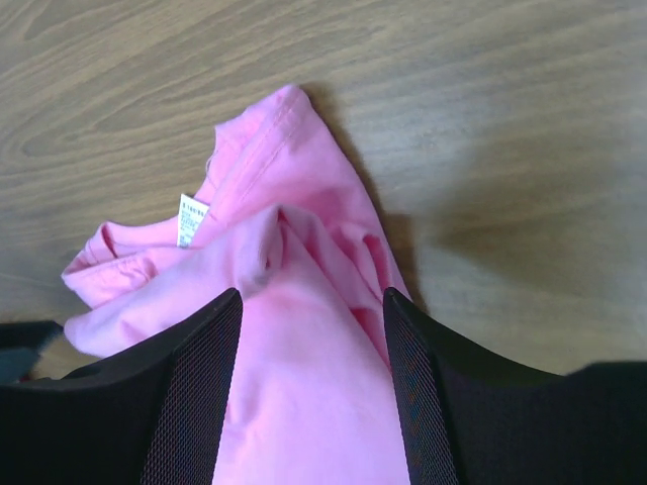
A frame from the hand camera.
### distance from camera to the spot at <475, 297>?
around 16.8 cm

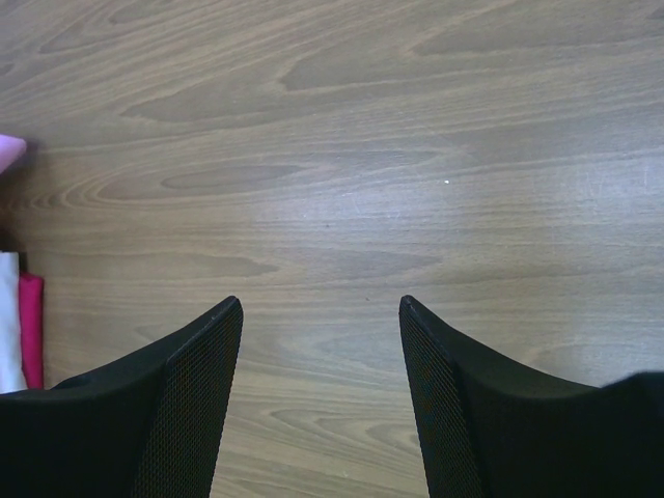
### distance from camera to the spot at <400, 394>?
around 30.5 cm

